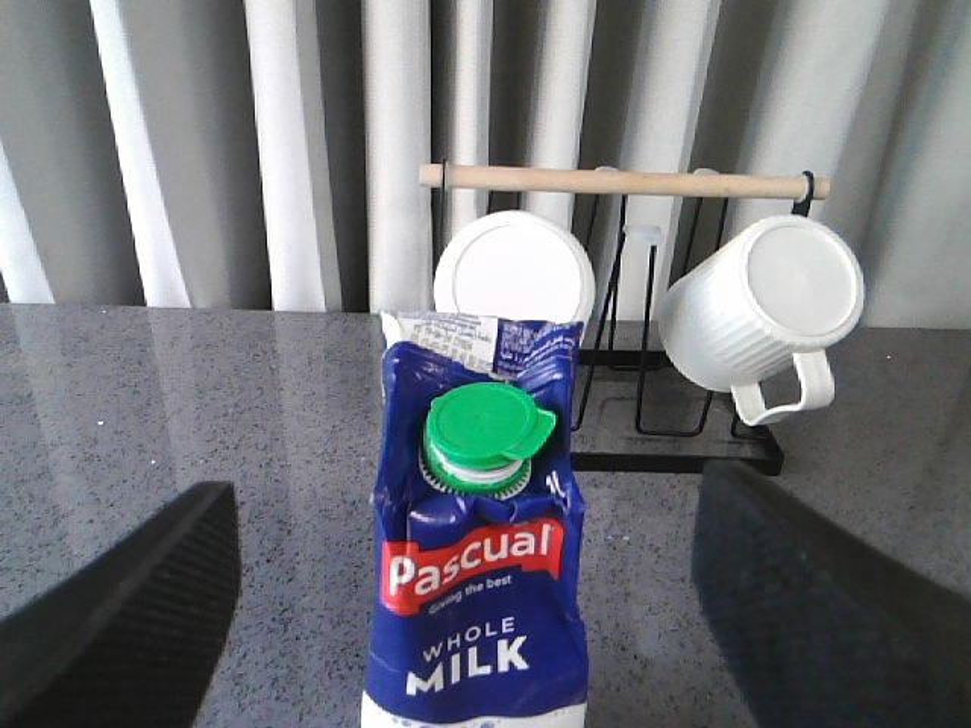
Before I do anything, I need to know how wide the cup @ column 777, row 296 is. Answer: 112 mm
